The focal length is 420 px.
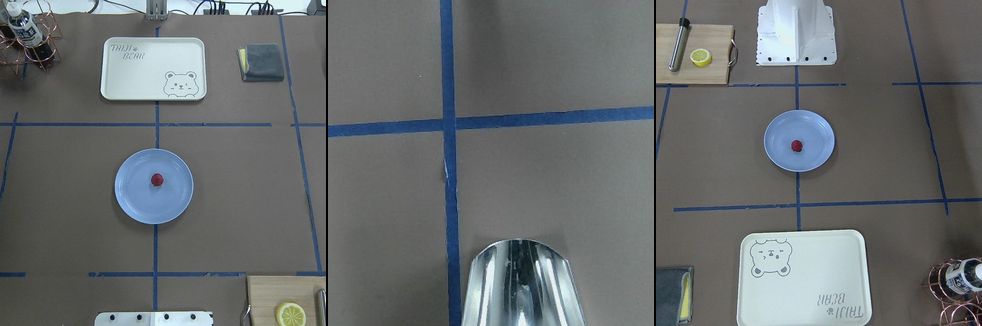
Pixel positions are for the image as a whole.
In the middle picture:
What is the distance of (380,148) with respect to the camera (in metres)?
0.340

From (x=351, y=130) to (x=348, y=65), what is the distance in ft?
0.183

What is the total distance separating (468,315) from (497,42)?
0.712 ft

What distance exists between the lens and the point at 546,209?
0.333 m

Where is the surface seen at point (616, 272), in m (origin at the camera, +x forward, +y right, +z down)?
(0.328, 0.095, 0.083)

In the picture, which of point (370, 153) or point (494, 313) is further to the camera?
point (370, 153)

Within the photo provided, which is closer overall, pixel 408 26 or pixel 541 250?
pixel 541 250

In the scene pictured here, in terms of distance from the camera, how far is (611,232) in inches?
13.00

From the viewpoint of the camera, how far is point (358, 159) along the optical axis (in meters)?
0.340

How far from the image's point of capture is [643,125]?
1.101 feet

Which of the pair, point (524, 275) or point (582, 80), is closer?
point (524, 275)

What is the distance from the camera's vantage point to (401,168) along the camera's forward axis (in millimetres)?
338

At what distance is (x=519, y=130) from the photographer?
338mm

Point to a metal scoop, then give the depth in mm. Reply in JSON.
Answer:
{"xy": [521, 319], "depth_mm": 308}

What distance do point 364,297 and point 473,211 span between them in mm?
115

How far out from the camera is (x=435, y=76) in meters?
0.343

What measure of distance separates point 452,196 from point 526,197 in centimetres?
6.0

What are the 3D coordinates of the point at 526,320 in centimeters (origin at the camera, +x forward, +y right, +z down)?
(30.8, 2.6, 11.5)
